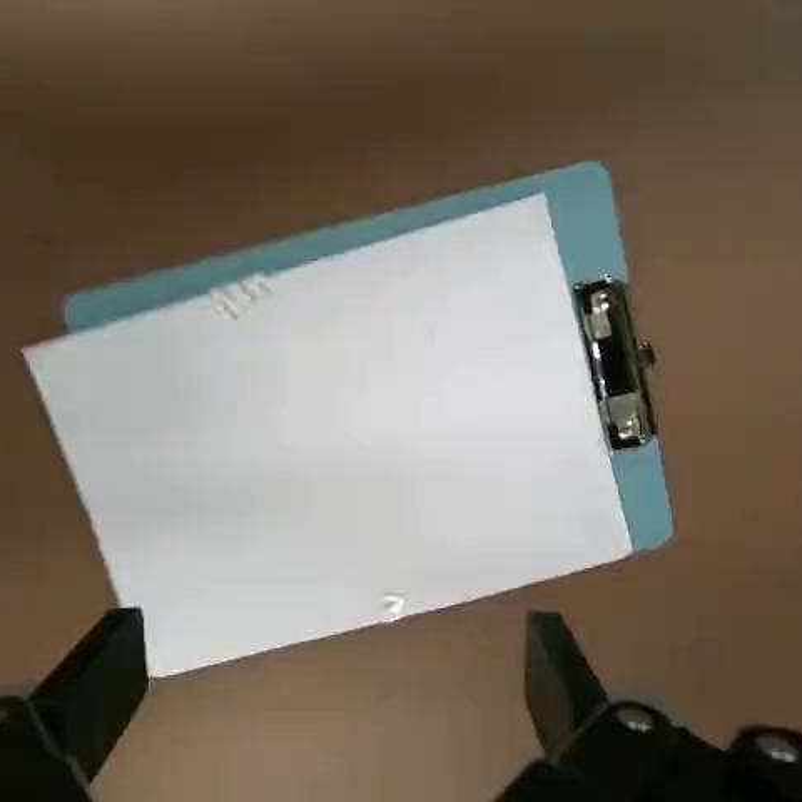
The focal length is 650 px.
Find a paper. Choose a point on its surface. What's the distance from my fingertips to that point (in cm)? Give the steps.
Where the fingertips would meet: pixel (339, 620), depth ≈ 15.6 cm
Paper: pixel (350, 441), depth ≈ 36.9 cm
Forward = object depth − fingertip depth = 36.9 − 15.6 = 21.3 cm
Right of the fingertips ≈ -0.5 cm
Down from the fingertips ≈ -3.3 cm
Total distance = √(forward² + right² + down²) = √(21.3² + (-0.5)² + (-3.3)²) = 21.6 cm
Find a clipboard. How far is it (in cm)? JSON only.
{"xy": [577, 191], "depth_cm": 34.8}
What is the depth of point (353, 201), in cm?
35.2
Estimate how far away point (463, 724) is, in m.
0.40
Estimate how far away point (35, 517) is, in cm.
38.1
